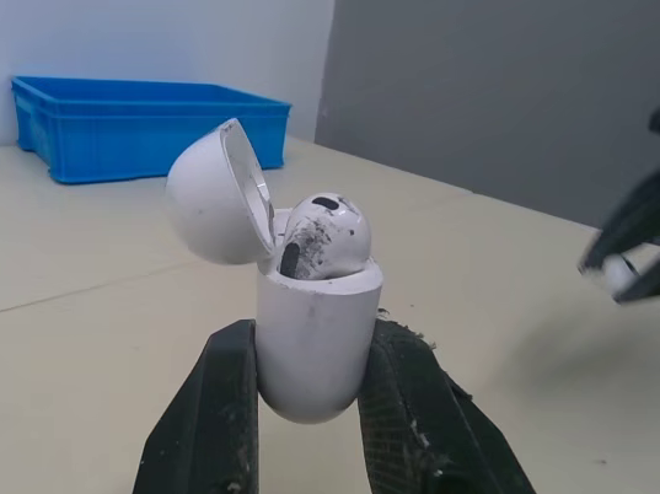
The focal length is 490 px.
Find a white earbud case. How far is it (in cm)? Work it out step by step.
Pixel: (315, 333)
Edge pixels: (216, 130), (355, 399)
Apparent size = √((355 − 216)² + (399 − 130)²) = 303 px
Real size ≈ 4.9 cm
Depth = focal length × real size ÷ apparent size = 490 × 4.9 ÷ 303 = 7.9 cm
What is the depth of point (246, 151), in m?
0.081
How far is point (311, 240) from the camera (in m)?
0.073
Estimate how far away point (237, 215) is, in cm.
6.9
